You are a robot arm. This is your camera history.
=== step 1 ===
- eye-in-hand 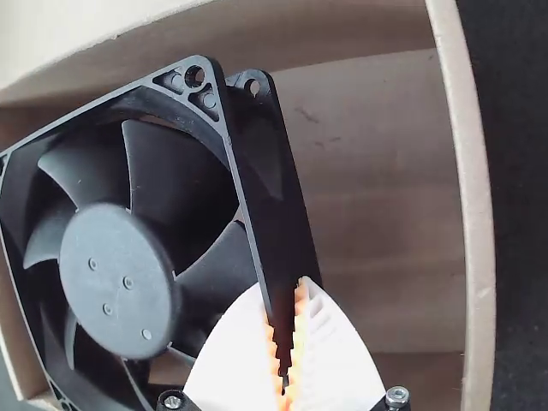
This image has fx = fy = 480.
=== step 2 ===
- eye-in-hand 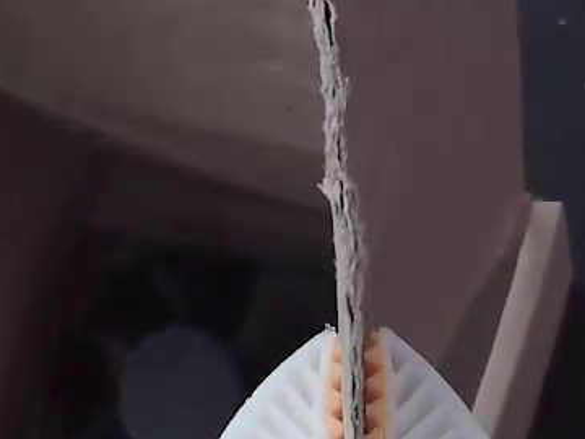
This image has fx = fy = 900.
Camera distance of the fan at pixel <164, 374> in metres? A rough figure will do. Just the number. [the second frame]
0.26
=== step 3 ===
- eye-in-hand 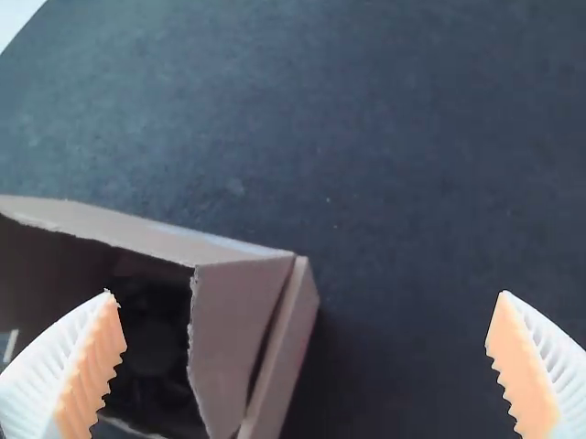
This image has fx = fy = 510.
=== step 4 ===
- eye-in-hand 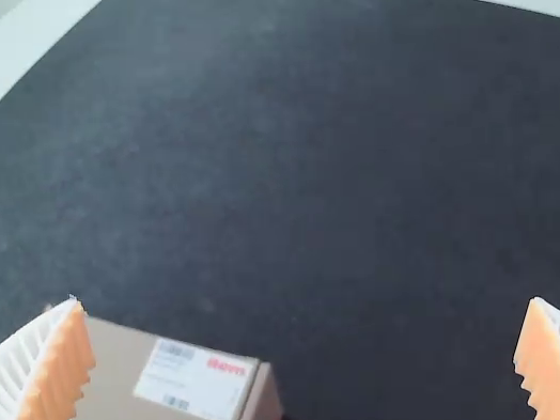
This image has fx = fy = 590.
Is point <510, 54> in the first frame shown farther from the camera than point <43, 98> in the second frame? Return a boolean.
False
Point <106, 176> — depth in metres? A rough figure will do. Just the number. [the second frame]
0.30
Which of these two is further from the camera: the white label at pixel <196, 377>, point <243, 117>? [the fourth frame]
point <243, 117>
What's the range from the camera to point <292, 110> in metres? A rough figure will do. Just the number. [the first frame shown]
0.18
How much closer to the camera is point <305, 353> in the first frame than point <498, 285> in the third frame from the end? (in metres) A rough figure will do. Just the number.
0.06
